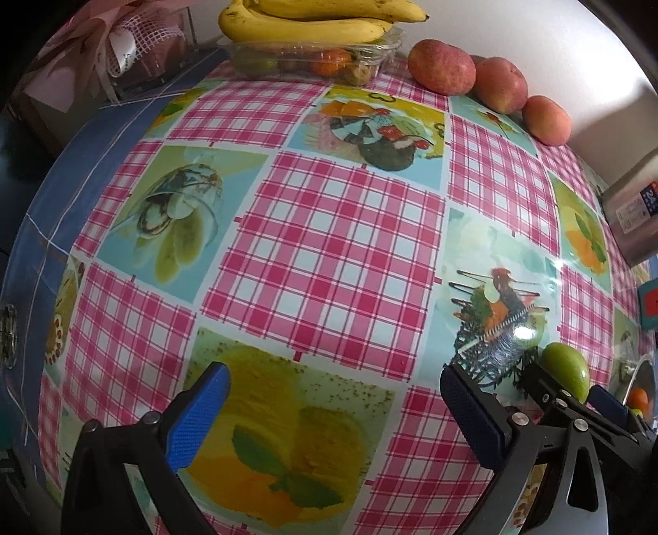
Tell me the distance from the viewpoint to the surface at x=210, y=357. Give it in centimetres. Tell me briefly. 12.5 cm, roughly.
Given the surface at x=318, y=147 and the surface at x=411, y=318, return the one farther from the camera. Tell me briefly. The surface at x=318, y=147 lies farther out.
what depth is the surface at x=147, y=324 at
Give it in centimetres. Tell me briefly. The surface at x=147, y=324 sits about 12.7 cm away.
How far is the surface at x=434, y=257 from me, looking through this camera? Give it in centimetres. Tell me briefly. Estimated at 14.7 cm.
